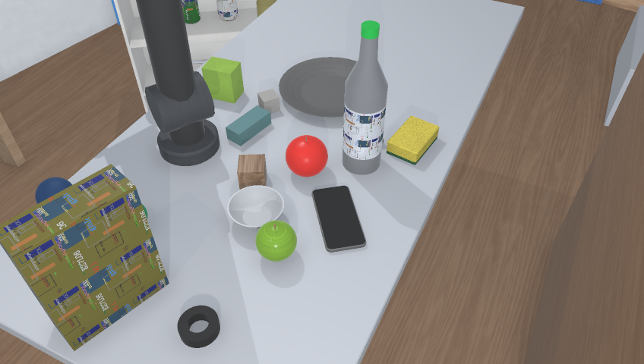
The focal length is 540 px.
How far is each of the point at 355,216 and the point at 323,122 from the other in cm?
28.5

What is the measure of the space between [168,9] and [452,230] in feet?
5.07

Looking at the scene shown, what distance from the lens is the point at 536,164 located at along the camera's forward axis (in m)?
2.40

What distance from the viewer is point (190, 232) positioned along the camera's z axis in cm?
96.0

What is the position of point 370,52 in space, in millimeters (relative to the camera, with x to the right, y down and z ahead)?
(80, -213, 896)

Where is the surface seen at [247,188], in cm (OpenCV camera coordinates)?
(-13.7, 1.2, 99.3)

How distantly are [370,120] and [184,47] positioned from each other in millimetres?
345

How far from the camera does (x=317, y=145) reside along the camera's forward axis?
3.338ft

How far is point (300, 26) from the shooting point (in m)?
1.47

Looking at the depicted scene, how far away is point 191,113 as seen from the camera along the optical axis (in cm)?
101.3

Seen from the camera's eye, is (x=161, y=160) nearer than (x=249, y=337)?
No

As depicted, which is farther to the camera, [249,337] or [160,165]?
[160,165]

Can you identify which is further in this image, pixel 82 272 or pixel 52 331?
pixel 52 331

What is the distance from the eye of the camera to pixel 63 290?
2.374 feet

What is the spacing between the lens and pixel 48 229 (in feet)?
2.19

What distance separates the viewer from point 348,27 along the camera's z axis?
4.815 feet

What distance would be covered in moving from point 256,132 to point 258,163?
5.87 inches
